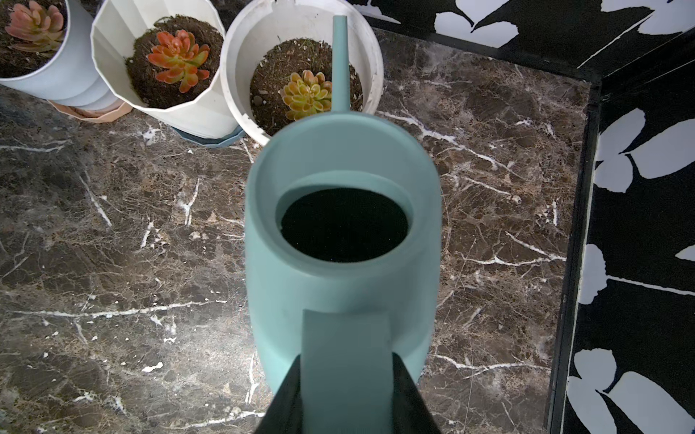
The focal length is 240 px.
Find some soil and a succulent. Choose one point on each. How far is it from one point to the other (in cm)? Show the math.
Soil: pixel (298, 55), depth: about 30.1 cm
Succulent: pixel (179, 55), depth: about 27.9 cm
Offset in the image plane: about 13.3 cm
Depth offset = 30.1 - 27.9 = 2.2 cm
Straight-line distance = sqrt(offset in the image plane^2 + depth offset^2) = sqrt(13.3^2 + 2.2^2) = 13.5 cm
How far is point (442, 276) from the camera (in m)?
0.40
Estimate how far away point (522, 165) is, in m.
0.42
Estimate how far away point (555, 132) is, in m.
0.42
